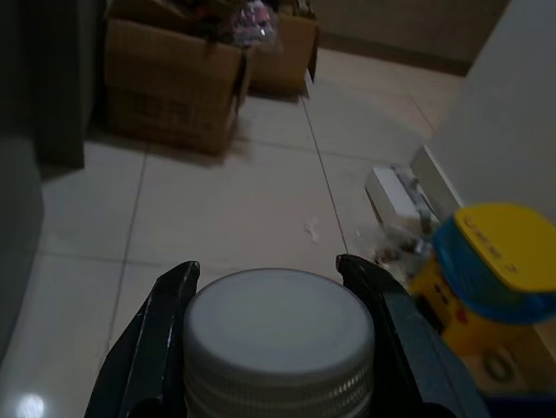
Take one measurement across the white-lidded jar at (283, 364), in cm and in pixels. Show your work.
True size: about 3.1 cm
Edges: (185, 364), (372, 364)
Apparent size = 372 - 185 = 187 px
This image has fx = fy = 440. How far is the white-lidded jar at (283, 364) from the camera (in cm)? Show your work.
Distance from the camera = focal length * true size / apparent size = 440 * 3.1 / 187 = 7.3 cm
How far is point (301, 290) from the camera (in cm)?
8.5
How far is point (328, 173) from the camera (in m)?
1.329
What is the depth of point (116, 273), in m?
0.918
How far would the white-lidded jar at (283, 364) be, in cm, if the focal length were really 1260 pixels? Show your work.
Distance from the camera = focal length * true size / apparent size = 1260 * 3.1 / 187 = 20.9 cm
